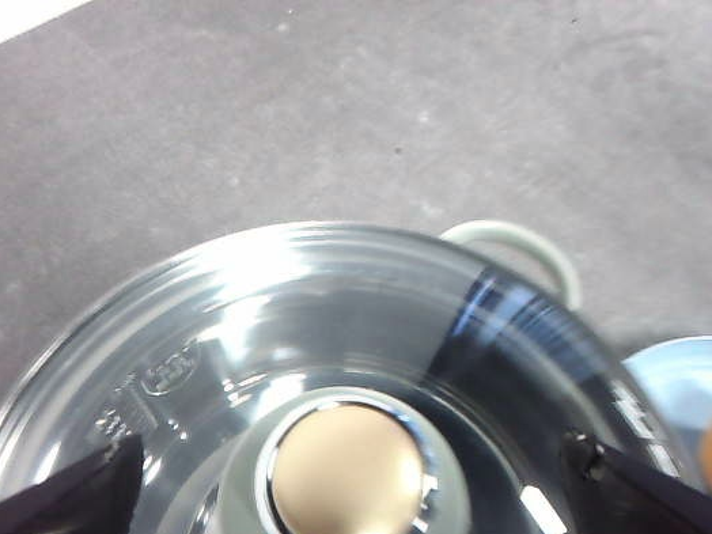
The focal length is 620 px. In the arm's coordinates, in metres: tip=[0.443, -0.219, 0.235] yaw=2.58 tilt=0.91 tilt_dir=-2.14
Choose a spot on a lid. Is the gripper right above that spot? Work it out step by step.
Lid: pixel (351, 397)
Where the gripper would land: (352, 486)
Error right in the picture ~ 0.000 m
Error up in the picture ~ 0.025 m
Picture right, in the arm's axes = (cos(yaw), sin(yaw)) = (cos(2.58), sin(2.58)) = (-0.846, 0.533)
Picture up, in the arm's axes = (-sin(yaw), cos(yaw)) = (-0.533, -0.846)
Move = error right * picture right + error up * picture up = 0.000 * (-0.846, 0.533) + 0.025 * (-0.533, -0.846) = (-0.013, -0.021) m
Target = tip + move = (0.443, -0.219) + (-0.013, -0.021) = (0.430, -0.240) m
Length of the move = sqrt((-0.013)**2 + (-0.021)**2) = 0.025 m
Lined up (within 0.02 m)? 0.025 >= 0.02, so no
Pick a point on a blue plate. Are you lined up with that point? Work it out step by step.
Blue plate: pixel (689, 377)
Where the gripper would land: (352, 486)
Error right in the picture ~ 0.208 m
Error up in the picture ~ 0.126 m
Picture right, in the arm's axes = (cos(yaw), sin(yaw)) = (cos(2.58), sin(2.58)) = (-0.846, 0.533)
Picture up, in the arm's axes = (-sin(yaw), cos(yaw)) = (-0.533, -0.846)
Move = error right * picture right + error up * picture up = 0.208 * (-0.846, 0.533) + 0.126 * (-0.533, -0.846) = (-0.243, 0.004) m
Target = tip + move = (0.443, -0.219) + (-0.243, 0.004) = (0.200, -0.215) m
Length of the move = sqrt((-0.243)**2 + 0.004**2) = 0.243 m
Lined up (within 0.02 m)? 0.243 >= 0.02, so no
